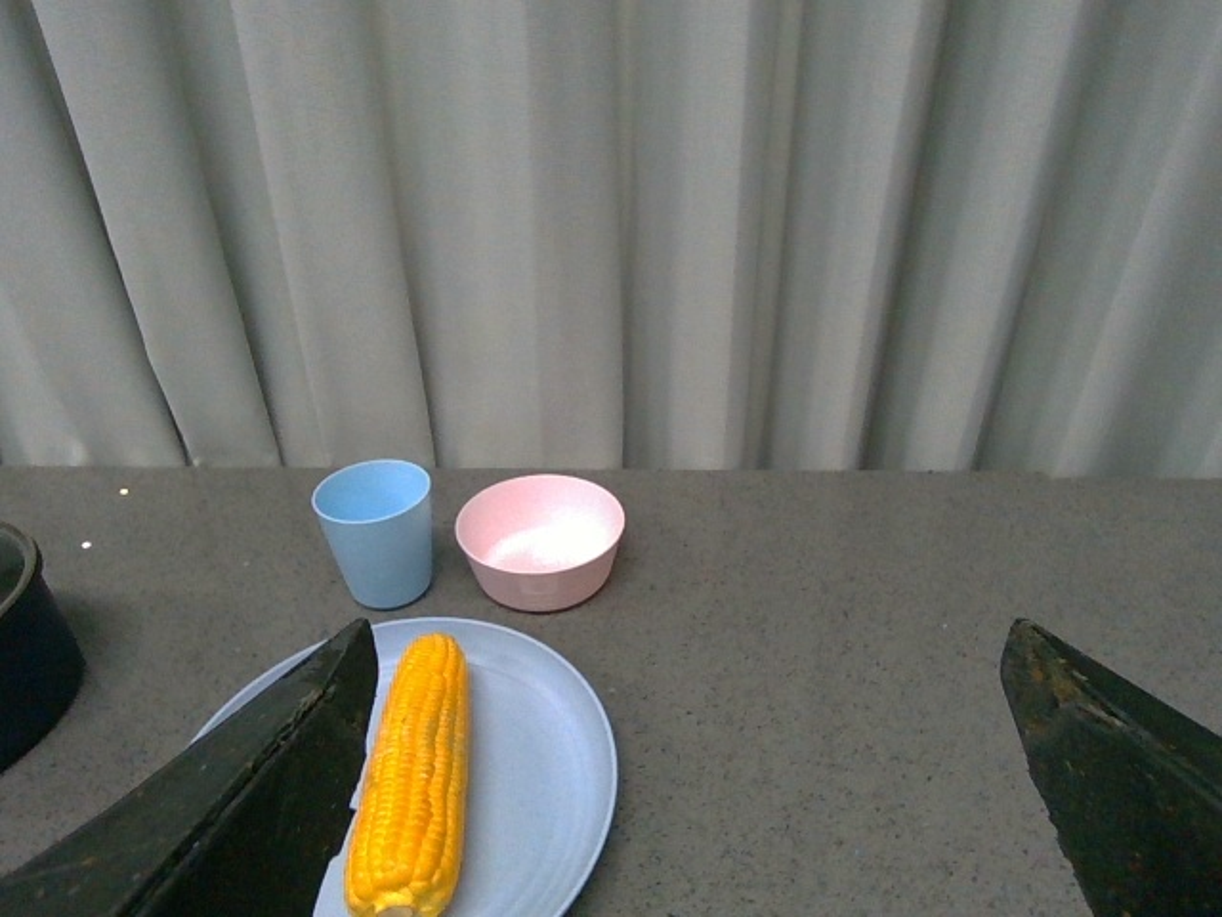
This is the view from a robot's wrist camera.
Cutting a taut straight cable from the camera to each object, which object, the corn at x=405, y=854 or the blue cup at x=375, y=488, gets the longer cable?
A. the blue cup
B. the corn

A. the blue cup

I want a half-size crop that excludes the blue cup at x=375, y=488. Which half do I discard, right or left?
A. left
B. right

A. left

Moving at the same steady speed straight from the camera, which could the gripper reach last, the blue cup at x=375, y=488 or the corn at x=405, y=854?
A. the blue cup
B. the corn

A. the blue cup

